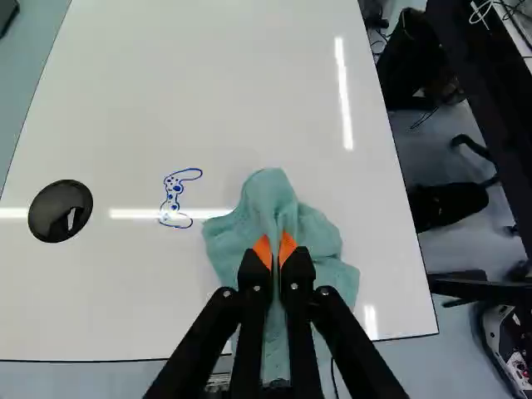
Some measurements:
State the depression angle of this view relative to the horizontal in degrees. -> Roughly 73°
